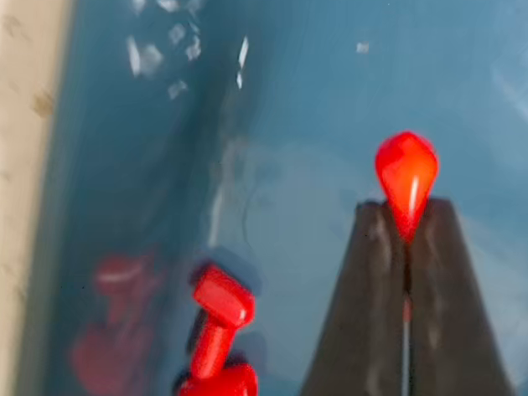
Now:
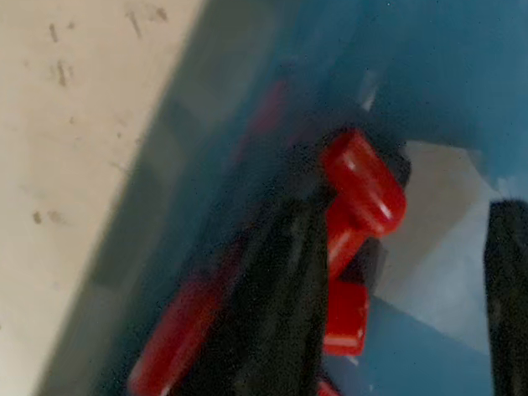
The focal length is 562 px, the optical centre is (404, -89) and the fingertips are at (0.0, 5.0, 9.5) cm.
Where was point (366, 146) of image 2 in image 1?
[220, 273]
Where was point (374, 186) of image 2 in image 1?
[231, 299]
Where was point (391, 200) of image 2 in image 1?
[246, 303]
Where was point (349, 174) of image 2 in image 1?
[207, 296]
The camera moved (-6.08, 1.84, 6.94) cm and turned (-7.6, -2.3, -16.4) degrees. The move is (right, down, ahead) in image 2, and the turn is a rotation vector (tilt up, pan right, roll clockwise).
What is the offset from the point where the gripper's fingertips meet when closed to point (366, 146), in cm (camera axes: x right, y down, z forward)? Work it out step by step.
Match in image 1: (220, 273)
Lens distortion: small
With the camera's turn undone = (220, 273) rotated by (7.6, 2.3, 16.4) degrees = (179, 115)
Shift in x = 179 - 366 = -187 px
Pixels from centre = 179 - 404 = -225 px
Depth = (focal length · move right - pixels from centre · move ahead) / shift = (562 · (-6.08) - (-225) · 6.94) / (-187) = (-3416.96 - (-1561.5)) / (-187) = -1855.46 / (-187) = 9.9 cm
Right of the camera ≈ -0.7 cm
Down from the camera ≈ 3.9 cm
Offset = (right, down, depth) - fingertips = (-0.7, 3.9, 9.9) - (0.0, 5.0, 9.5) = (-0.7, -1.1, 0.4) cm
Between the fingers? maybe
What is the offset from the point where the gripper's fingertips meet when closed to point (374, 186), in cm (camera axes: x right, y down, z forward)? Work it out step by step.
Match in image 1: (231, 299)
Lens distortion: small
With the camera's turn undone = (231, 299) rotated by (7.6, 2.3, 16.4) degrees = (183, 140)
Shift in x = 183 - 374 = -191 px
Pixels from centre = 183 - 404 = -221 px
Depth = (focal length · move right - pixels from centre · move ahead) / shift = (562 · (-6.08) - (-221) · 6.94) / (-191) = (-3416.96 - (-1533.74)) / (-191) = -1883.22 / (-191) = 9.9 cm
Right of the camera ≈ -0.5 cm
Down from the camera ≈ 4.5 cm
Offset = (right, down, depth) - fingertips = (-0.5, 4.5, 9.9) - (0.0, 5.0, 9.5) = (-0.5, -0.5, 0.4) cm
Between the fingers? maybe
